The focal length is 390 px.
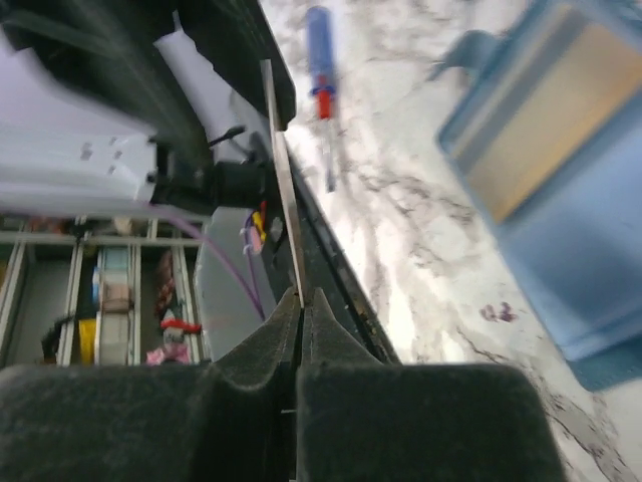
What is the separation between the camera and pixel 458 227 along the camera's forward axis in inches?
9.11

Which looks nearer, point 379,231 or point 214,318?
point 379,231

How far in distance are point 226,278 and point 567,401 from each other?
63.8cm

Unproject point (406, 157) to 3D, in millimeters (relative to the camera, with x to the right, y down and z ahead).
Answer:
(58, -61, 276)

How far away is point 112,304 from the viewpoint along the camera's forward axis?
2.295 m

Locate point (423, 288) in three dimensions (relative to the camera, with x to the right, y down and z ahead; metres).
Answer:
(0.065, 0.029, 0.258)

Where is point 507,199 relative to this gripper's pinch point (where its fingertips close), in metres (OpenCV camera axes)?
(0.095, -0.041, 0.041)

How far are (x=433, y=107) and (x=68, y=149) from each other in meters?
0.360

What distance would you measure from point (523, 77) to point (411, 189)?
0.101 metres

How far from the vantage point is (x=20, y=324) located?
7.091 feet

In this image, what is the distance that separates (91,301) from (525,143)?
2.606 metres

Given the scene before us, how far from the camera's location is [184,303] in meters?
2.361

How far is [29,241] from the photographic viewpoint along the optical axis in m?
2.433

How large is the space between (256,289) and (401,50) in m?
0.378

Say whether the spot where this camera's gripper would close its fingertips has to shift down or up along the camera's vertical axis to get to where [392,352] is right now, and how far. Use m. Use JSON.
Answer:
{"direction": "down", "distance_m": 0.060}

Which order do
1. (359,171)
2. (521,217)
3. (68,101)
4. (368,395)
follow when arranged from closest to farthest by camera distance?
(368,395), (521,217), (359,171), (68,101)

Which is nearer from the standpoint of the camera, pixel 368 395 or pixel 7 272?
pixel 368 395

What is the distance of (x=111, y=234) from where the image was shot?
2.547 m

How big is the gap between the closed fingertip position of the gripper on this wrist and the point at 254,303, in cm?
43.8

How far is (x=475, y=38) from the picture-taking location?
22.0cm

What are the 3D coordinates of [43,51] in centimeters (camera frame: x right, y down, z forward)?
(-10.0, -6.8, 13.8)

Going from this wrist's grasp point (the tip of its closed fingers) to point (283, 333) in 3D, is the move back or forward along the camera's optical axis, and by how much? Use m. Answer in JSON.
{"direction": "back", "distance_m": 0.051}

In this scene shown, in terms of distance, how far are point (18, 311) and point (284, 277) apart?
245.6cm

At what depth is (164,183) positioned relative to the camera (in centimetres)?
43.6

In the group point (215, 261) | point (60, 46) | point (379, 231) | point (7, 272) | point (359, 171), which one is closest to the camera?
point (60, 46)

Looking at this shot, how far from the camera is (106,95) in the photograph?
0.135 metres

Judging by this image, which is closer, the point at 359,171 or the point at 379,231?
the point at 379,231
